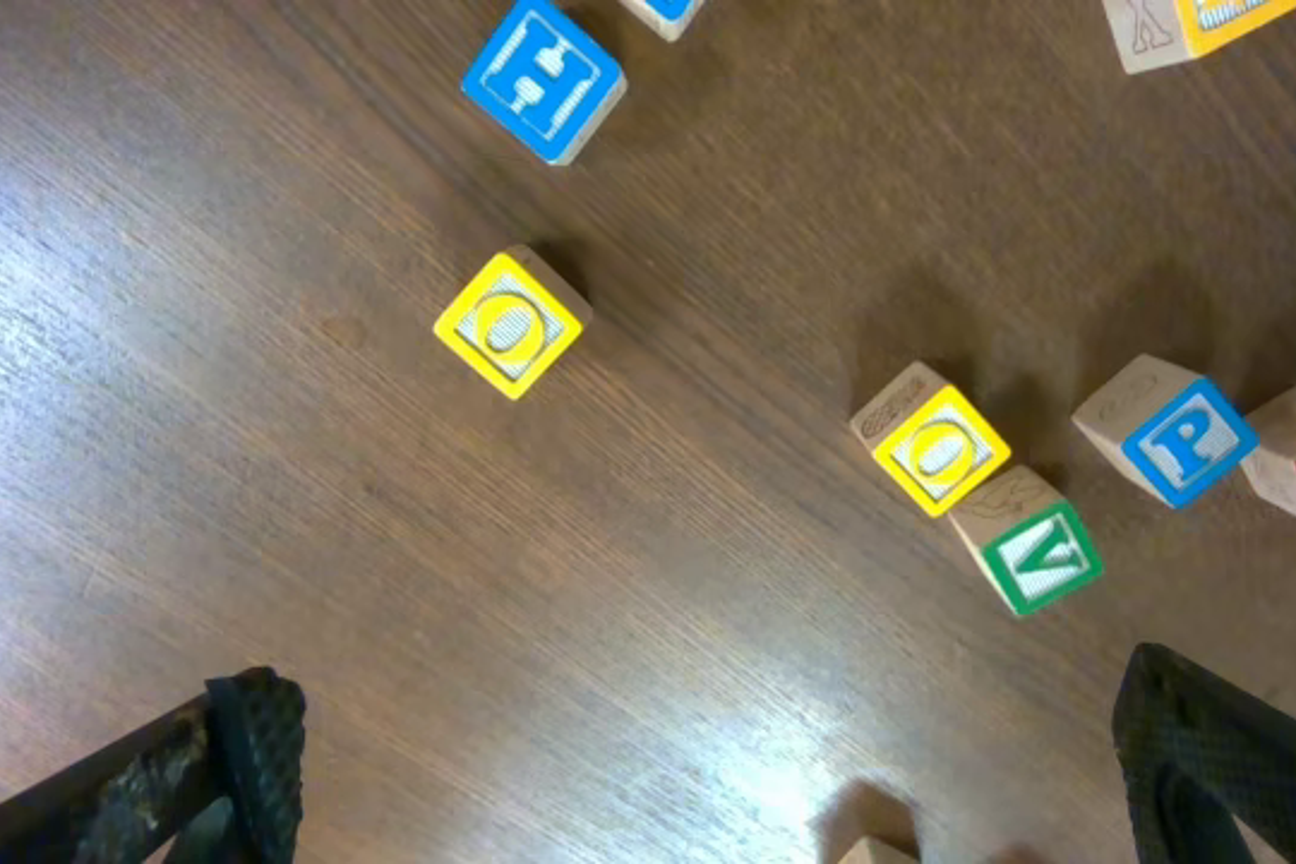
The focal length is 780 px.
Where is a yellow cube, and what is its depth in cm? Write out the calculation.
Location: (522, 313)
Opposite edges: (470, 281), (555, 356)
Apparent size = sqrt((555 - 470)^2 + (356 - 281)^2) = 113 px
Real size: about 3.0 cm
Distance from the camera = focal length * real size / apparent size = 780 * 3.0 / 113 = 20.7 cm
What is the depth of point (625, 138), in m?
0.23
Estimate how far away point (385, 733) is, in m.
0.29
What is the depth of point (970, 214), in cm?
23.3
